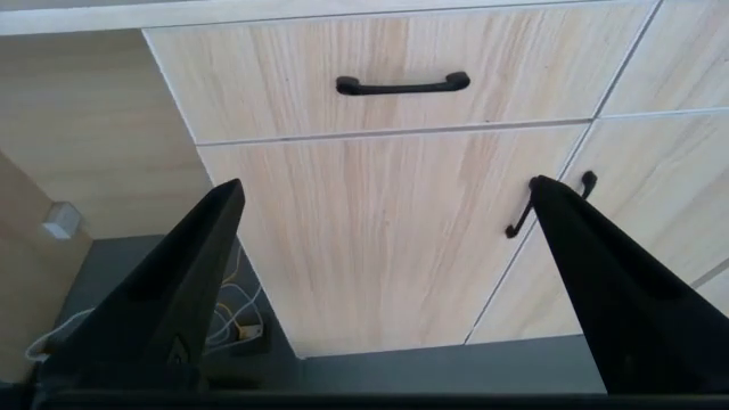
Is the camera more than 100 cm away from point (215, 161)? no
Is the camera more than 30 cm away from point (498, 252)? yes
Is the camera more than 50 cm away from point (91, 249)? yes
